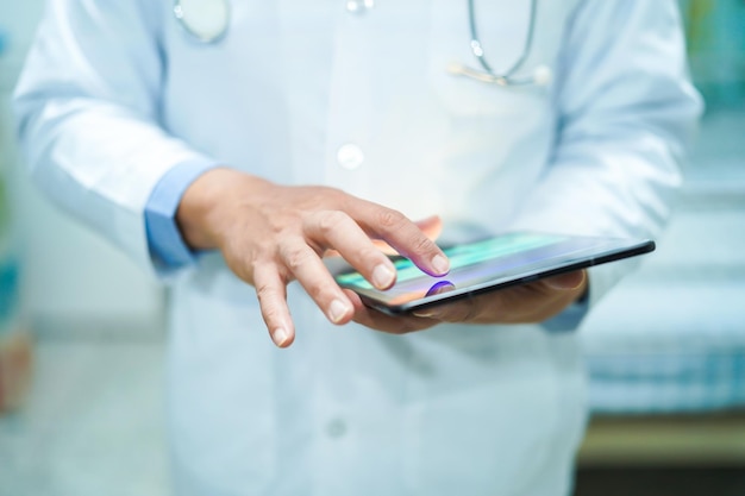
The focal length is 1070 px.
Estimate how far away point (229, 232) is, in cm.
89.3
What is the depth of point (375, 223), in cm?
79.4
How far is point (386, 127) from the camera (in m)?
0.939
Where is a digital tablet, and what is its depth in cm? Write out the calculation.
Pixel: (490, 268)
Edge pixels: (343, 287), (652, 242)
Apparent size = √((652 - 343)² + (287 - 242)²) = 312 px
Real size ≈ 23.5 cm
Depth = focal length · real size / apparent size = 1070 · 23.5 / 312 = 80.6 cm
